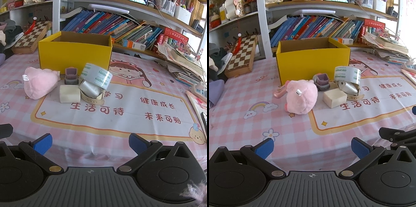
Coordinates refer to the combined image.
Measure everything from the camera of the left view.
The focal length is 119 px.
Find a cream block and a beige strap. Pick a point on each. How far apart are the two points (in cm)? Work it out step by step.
Cream block: pixel (69, 94), depth ≈ 28.6 cm
Beige strap: pixel (93, 100), depth ≈ 29.8 cm
Difference in the image plane ≈ 5.9 cm
Depth difference = 29.8 − 28.6 = 1.2 cm
Distance = √(difference in the image plane² + depth difference²) = √(5.9² + 1.2²) = 6.0 cm
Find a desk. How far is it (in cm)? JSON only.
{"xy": [126, 127], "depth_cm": 26.3}
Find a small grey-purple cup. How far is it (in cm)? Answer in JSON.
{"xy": [71, 76], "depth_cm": 33.2}
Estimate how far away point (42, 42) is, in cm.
32.0
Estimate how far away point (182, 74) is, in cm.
45.3
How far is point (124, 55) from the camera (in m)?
0.607
